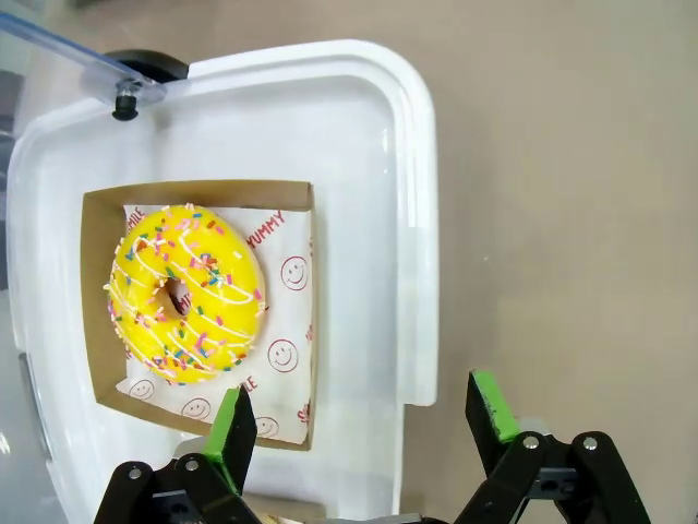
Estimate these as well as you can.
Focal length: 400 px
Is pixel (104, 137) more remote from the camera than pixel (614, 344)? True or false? true
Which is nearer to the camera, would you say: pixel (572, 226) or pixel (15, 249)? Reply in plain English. In the depth comparison of pixel (572, 226) and pixel (15, 249), the closer one is pixel (572, 226).
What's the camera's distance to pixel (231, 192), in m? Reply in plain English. The depth of pixel (231, 192) is 0.187 m.
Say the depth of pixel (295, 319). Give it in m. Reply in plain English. The range from the camera to pixel (295, 319) is 0.207 m.
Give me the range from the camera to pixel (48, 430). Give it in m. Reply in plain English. From where the picture was taken, pixel (48, 430) is about 0.238 m away.
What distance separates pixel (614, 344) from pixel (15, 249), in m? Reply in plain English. The distance from pixel (614, 344) to pixel (15, 249) is 0.416 m.
